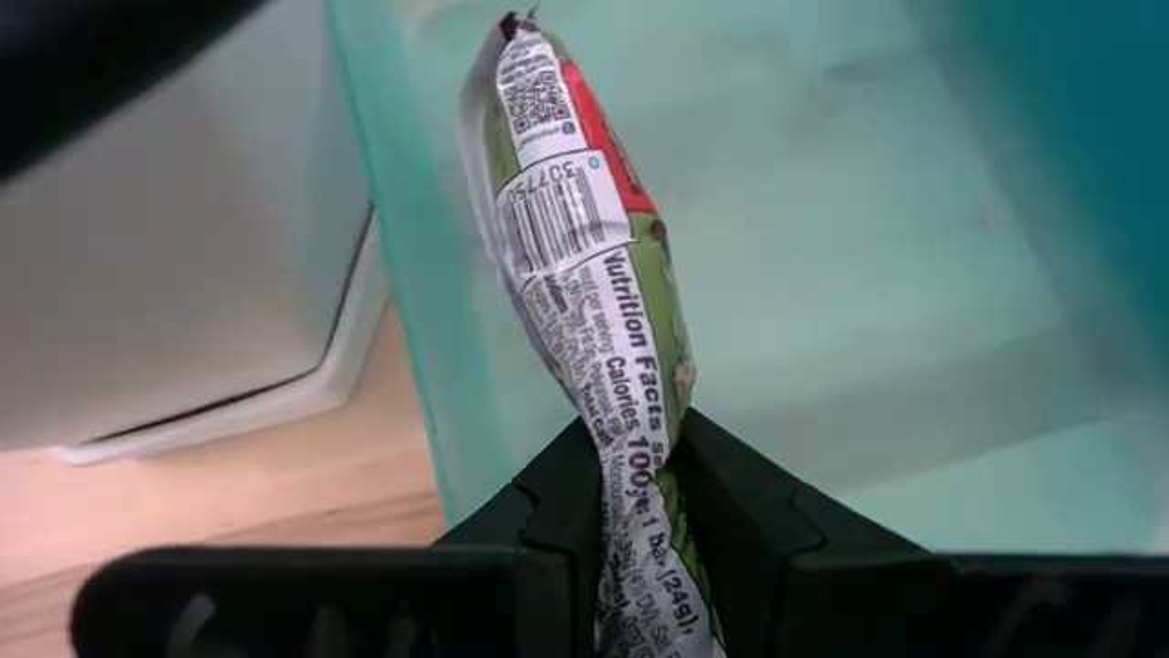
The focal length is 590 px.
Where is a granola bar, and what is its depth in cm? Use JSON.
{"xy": [585, 238], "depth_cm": 9.4}
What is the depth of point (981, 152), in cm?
18.8
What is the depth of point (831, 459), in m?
0.169
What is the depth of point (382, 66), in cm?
19.8
